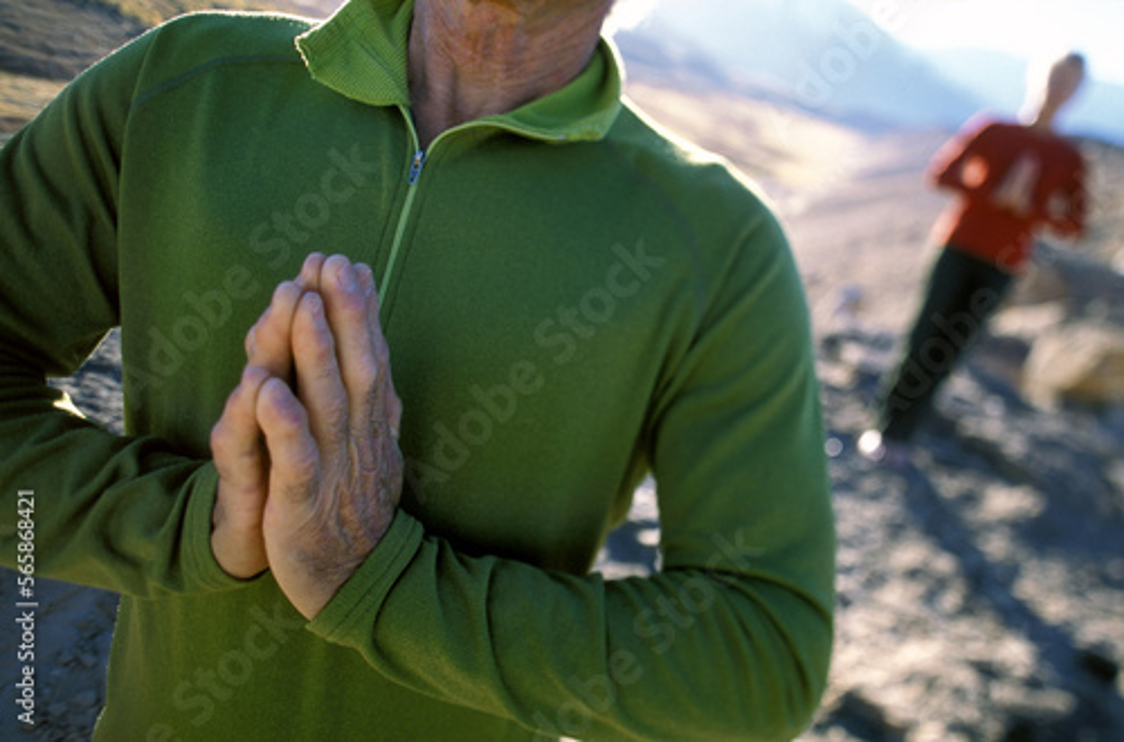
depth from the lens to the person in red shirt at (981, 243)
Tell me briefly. Estimated at 457 cm.
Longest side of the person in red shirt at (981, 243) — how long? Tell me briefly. I'd guess 166 cm.
